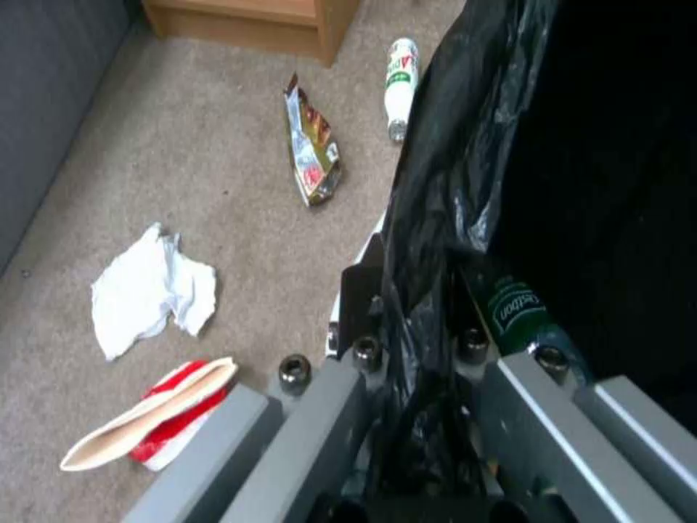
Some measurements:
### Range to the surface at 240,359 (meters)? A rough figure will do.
0.42

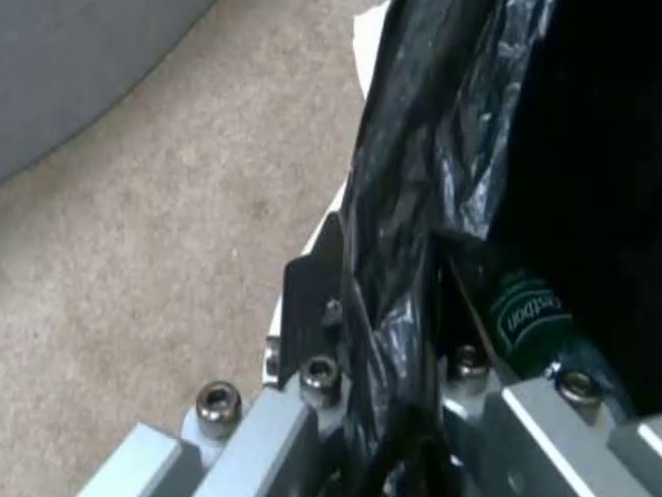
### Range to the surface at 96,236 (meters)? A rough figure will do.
0.44

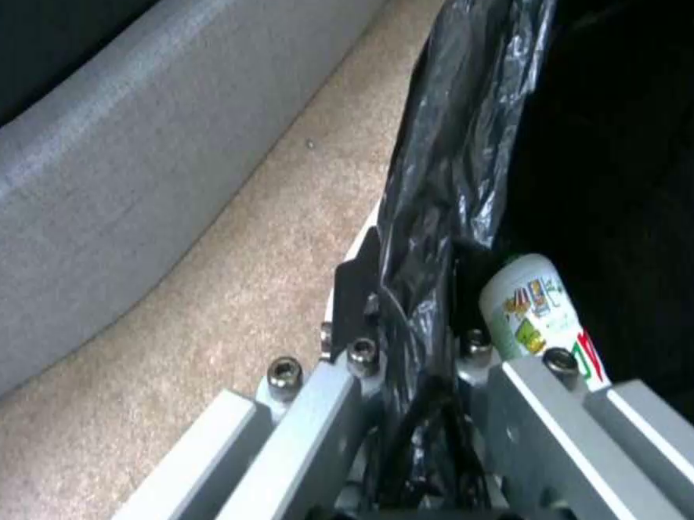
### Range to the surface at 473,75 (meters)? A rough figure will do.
0.11

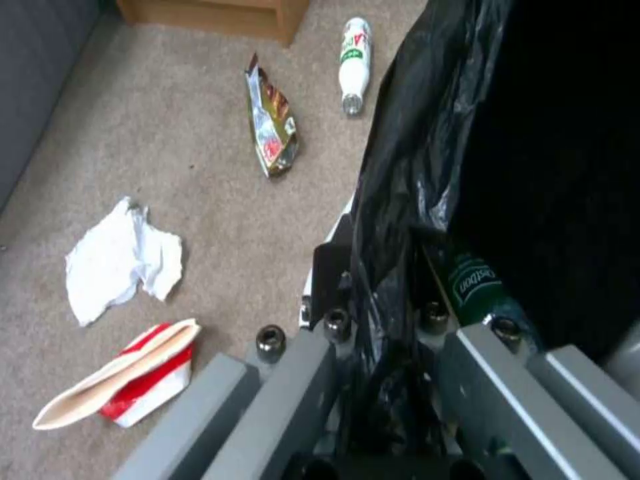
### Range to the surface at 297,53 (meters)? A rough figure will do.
0.61

